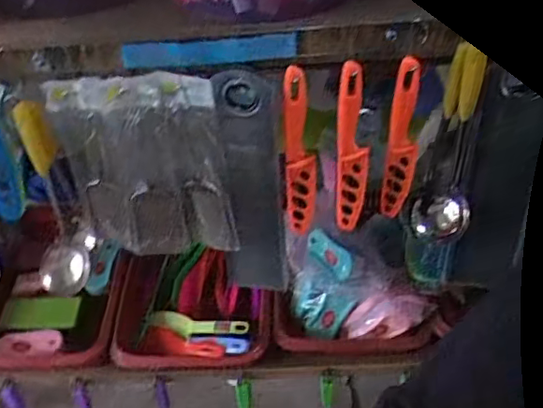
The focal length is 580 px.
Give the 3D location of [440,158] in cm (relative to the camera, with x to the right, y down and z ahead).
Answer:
(18.7, -5.0, 64.2)

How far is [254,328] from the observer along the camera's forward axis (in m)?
0.907

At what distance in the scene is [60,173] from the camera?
2.188 feet

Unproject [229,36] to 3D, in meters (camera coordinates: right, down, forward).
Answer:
(-0.040, -0.161, 0.560)

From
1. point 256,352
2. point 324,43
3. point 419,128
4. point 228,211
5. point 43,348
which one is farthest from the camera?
point 43,348

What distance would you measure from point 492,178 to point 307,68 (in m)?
0.251

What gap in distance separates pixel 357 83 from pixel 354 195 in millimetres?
139

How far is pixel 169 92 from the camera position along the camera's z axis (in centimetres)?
58.4

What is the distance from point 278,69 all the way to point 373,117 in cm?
11.0

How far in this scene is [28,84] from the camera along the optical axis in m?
0.591

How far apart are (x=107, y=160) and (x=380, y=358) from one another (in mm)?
535

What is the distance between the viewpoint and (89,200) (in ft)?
2.284

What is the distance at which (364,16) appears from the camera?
554 mm

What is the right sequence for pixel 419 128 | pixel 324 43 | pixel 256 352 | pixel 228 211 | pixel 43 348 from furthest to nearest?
pixel 43 348
pixel 256 352
pixel 228 211
pixel 419 128
pixel 324 43

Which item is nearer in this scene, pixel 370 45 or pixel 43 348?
pixel 370 45

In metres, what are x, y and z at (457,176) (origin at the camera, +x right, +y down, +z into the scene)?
(0.209, -0.031, 0.653)

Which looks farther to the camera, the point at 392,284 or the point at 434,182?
the point at 392,284

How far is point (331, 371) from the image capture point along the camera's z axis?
94.7 centimetres

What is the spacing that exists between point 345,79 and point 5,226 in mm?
487

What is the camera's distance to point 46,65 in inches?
22.97

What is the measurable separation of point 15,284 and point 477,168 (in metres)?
0.784

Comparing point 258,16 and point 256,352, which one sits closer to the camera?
point 258,16

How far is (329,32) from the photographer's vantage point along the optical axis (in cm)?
55.4
